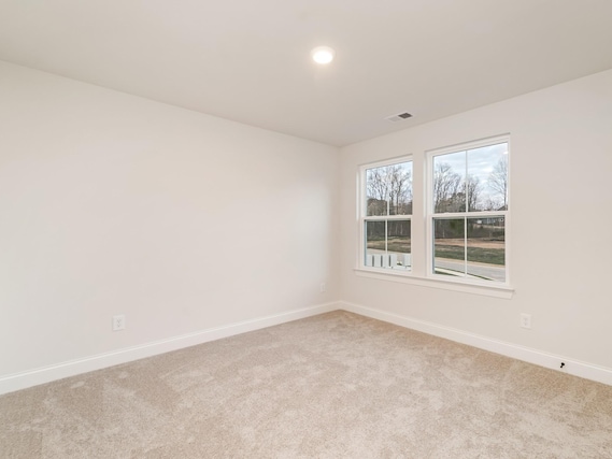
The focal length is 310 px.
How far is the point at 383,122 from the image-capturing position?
11.3 ft

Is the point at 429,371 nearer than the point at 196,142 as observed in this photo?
Yes

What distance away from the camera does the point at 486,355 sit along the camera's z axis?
2.80 metres

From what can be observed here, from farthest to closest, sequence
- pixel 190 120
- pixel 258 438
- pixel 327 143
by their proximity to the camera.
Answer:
1. pixel 327 143
2. pixel 190 120
3. pixel 258 438

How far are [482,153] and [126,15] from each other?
318cm

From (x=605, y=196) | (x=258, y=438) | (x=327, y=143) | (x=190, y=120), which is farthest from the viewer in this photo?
(x=327, y=143)

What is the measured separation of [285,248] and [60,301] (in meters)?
2.24

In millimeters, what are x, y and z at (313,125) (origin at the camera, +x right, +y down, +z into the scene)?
(97, -1235, 3619)

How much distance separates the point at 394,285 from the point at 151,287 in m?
2.73

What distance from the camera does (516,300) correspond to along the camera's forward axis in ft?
9.02

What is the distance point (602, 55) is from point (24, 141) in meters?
4.28

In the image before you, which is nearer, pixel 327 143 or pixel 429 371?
pixel 429 371

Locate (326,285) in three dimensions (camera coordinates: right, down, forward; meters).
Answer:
(0.31, 0.81, 4.42)

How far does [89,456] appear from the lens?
166cm

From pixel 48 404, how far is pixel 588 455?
130 inches

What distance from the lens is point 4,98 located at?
236cm

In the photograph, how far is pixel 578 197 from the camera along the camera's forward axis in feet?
7.92

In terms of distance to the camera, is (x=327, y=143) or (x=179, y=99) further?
(x=327, y=143)

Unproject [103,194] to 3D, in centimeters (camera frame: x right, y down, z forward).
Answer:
(-174, -31, 273)

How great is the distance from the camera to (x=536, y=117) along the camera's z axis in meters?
2.62

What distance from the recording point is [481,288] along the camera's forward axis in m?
2.99

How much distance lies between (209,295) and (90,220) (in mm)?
1280

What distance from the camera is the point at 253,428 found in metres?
1.85
